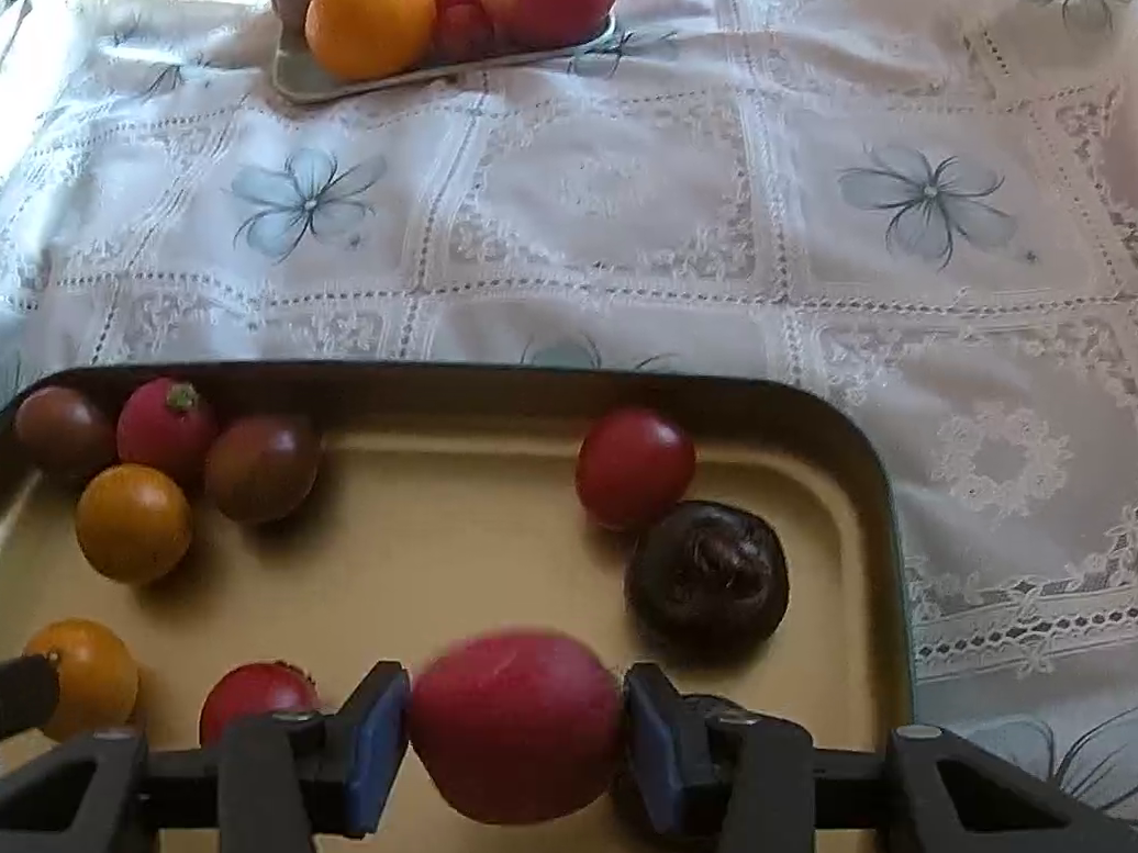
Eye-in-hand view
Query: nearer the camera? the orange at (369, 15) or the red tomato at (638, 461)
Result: The red tomato is nearer the lens.
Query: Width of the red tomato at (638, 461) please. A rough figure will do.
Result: About 3cm across.
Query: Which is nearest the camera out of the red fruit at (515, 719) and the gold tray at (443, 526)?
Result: The red fruit is nearer the lens.
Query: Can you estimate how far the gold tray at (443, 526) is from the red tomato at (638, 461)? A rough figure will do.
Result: I'd say 6cm.
